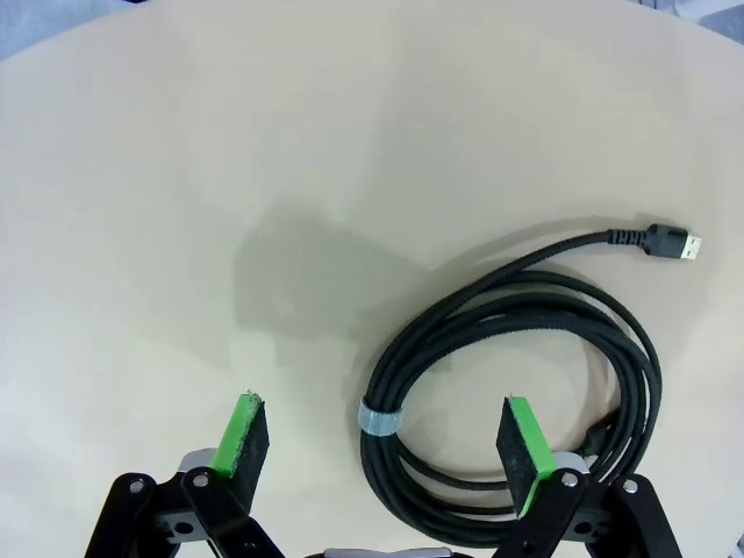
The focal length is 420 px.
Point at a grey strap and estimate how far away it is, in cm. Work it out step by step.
Position in the image: (376, 423)
Opposite edges: (358, 415), (400, 425)
Apparent size = √((400 - 358)² + (425 - 415)²) = 43 px
Actual size ≈ 1.7 cm
Distance from the camera = focal length × actual size / apparent size = 420 × 1.7 / 43 = 16.6 cm
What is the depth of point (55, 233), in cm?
15.5
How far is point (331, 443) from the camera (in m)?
0.182
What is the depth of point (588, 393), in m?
0.175
